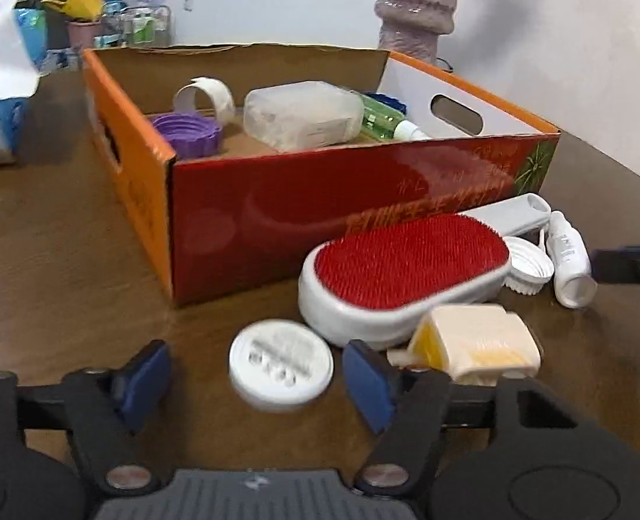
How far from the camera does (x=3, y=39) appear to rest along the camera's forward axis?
0.710 ft

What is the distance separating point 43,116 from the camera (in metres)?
0.331

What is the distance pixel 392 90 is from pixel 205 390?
15.85 inches

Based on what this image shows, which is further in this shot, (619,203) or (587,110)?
(587,110)

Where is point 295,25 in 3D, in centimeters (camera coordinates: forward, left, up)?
(117.6, 5.6, 69.6)

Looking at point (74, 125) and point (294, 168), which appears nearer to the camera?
point (294, 168)

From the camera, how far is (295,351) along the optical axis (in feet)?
0.559

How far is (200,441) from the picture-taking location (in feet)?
0.460

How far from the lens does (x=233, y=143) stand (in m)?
0.332

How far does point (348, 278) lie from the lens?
0.602ft

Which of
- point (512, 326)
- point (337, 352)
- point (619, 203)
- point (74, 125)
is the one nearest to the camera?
point (512, 326)

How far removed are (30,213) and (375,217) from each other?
199 mm

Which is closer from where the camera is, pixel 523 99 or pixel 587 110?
pixel 587 110

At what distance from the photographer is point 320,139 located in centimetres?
34.0

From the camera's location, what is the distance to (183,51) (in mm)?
325

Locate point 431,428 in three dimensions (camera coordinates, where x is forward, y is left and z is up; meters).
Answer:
(0.079, -0.022, -0.032)

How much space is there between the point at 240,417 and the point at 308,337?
0.043 metres

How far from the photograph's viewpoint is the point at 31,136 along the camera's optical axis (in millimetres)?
296

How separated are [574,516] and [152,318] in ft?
0.566

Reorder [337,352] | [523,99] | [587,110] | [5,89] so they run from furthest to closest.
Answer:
[523,99], [587,110], [5,89], [337,352]

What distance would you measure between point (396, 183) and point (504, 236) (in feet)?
0.306

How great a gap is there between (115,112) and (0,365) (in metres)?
0.134

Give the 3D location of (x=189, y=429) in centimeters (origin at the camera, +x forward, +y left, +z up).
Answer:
(14.3, 4.5, -6.1)
